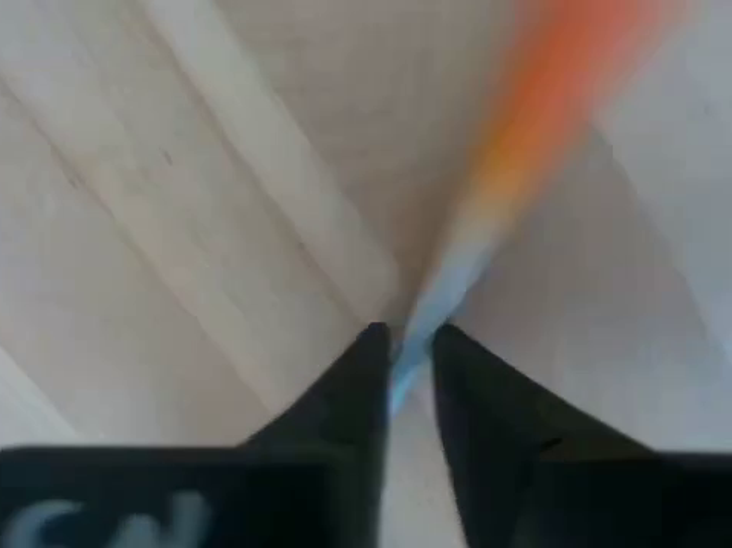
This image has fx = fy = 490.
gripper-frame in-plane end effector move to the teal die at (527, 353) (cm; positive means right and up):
teal die not found
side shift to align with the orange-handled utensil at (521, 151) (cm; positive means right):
1.8
